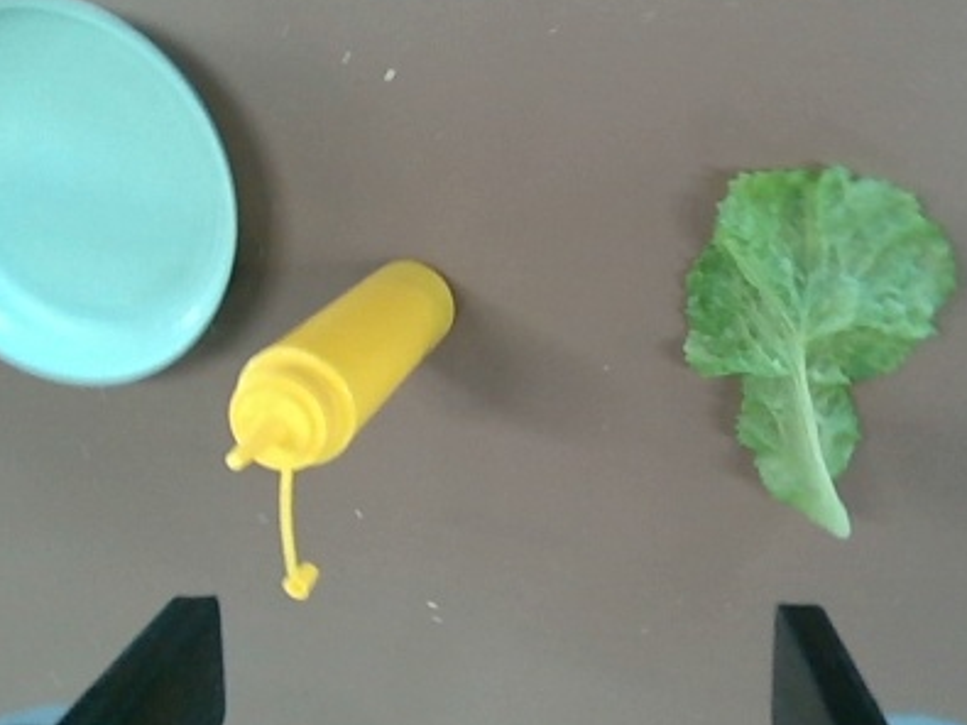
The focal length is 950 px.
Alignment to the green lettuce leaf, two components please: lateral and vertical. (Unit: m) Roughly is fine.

0.13 right, 0.03 up

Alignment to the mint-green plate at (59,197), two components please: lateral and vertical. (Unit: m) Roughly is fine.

0.26 left, 0.06 up

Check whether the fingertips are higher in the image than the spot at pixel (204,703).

yes

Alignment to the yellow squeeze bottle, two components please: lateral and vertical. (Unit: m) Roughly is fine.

0.08 left, 0.00 up

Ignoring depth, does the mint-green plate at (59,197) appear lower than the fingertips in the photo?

no

